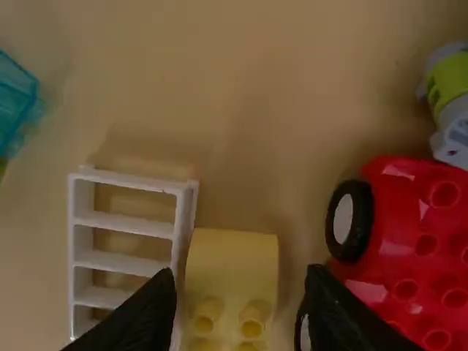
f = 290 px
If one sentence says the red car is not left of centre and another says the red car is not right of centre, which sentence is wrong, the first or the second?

the second

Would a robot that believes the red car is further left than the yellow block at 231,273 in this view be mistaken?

yes

